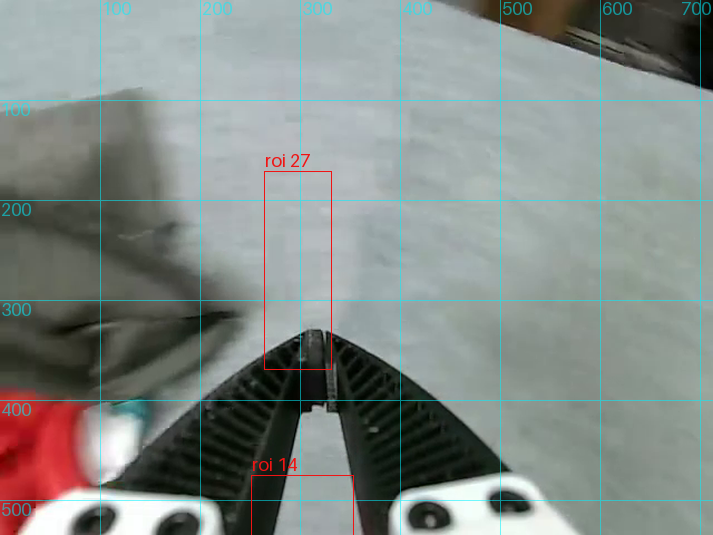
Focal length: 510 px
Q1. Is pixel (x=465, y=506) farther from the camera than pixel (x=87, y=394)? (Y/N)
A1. N

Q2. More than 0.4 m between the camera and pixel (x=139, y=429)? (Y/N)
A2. N

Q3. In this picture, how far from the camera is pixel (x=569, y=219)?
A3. 0.291 m

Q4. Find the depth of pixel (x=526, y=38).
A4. 0.322 m

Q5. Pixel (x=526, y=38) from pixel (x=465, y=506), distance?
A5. 0.320 m

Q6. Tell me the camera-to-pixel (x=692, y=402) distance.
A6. 0.267 m

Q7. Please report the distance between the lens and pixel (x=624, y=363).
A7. 0.272 m

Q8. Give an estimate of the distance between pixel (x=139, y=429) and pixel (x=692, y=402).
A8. 0.290 m

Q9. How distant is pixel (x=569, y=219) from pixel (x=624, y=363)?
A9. 0.084 m

